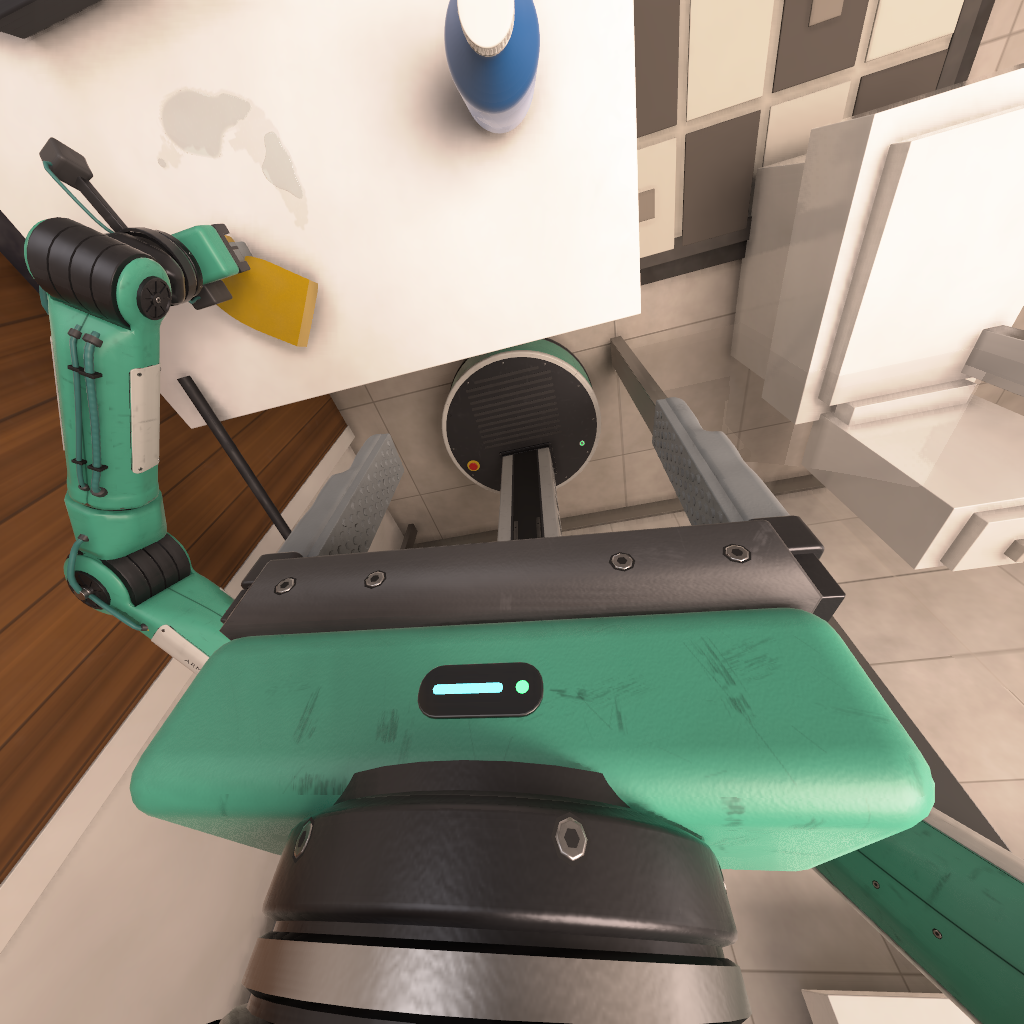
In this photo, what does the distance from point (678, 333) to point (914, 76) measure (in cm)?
74.6

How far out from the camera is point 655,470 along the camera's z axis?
5.797ft

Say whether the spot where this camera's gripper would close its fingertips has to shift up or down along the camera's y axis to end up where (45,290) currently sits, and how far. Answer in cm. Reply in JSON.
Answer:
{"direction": "up", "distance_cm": 16.4}

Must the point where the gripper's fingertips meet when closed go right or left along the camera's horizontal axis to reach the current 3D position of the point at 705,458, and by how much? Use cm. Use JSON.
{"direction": "right", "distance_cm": 5.5}

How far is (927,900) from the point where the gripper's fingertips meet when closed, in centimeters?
38.0

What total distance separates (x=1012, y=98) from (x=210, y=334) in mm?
1416

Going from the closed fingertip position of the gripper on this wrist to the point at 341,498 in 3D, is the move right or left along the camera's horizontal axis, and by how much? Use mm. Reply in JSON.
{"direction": "left", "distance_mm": 62}

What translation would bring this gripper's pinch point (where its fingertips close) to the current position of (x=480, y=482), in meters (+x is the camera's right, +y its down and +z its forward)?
(-0.129, -0.086, 1.331)

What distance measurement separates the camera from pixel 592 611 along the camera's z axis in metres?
0.065

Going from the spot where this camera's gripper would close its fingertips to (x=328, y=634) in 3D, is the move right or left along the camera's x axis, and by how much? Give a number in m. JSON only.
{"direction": "left", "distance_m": 0.038}

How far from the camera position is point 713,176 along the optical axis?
108.0 centimetres

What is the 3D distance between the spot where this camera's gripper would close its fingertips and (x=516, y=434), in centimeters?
121.7

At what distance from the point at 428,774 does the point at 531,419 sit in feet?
4.336

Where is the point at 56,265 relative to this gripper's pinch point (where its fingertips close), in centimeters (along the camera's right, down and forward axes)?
(-38.9, -17.6, 15.5)

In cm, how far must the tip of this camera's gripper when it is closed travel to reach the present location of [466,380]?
115.2

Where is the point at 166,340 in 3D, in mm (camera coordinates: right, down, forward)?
(-550, -273, 596)

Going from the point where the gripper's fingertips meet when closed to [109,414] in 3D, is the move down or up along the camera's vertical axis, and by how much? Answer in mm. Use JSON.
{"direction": "up", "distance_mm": 68}

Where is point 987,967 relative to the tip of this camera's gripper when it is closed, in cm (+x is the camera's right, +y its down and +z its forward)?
(26.0, 28.4, 4.6)

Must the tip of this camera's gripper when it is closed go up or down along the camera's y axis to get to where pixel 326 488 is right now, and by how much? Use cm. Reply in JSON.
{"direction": "down", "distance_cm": 2.4}

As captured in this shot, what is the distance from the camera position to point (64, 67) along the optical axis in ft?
1.355
